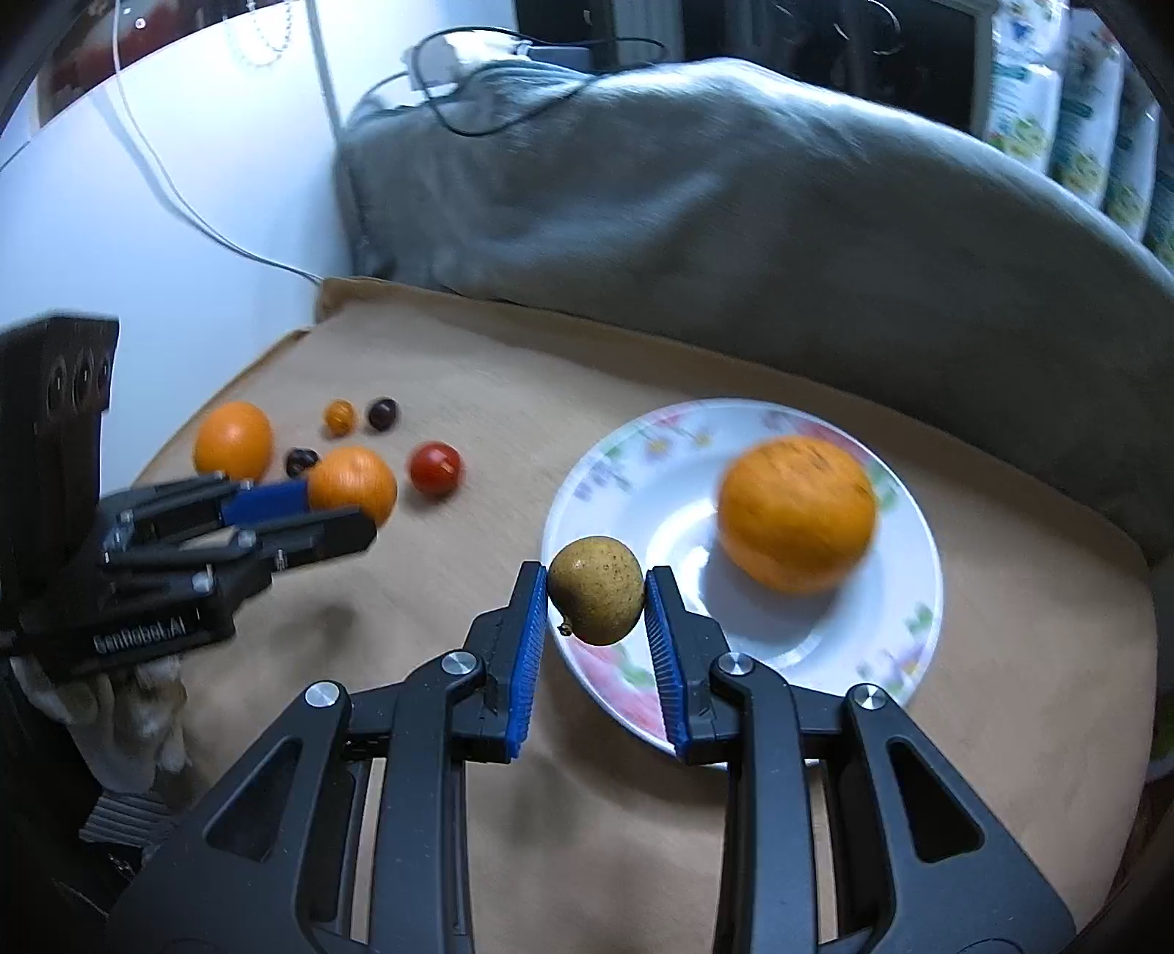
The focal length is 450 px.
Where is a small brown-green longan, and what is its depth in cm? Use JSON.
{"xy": [596, 599], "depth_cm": 10.9}
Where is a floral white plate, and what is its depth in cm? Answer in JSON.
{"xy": [609, 470], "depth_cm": 21.8}
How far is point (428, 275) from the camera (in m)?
0.39
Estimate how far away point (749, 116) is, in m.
0.17
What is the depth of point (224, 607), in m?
0.09
